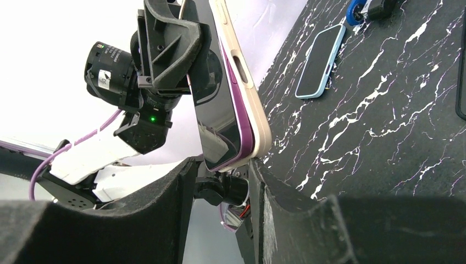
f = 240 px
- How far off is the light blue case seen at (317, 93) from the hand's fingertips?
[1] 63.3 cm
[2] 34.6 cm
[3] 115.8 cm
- 2
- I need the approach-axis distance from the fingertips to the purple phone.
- 1.7 cm
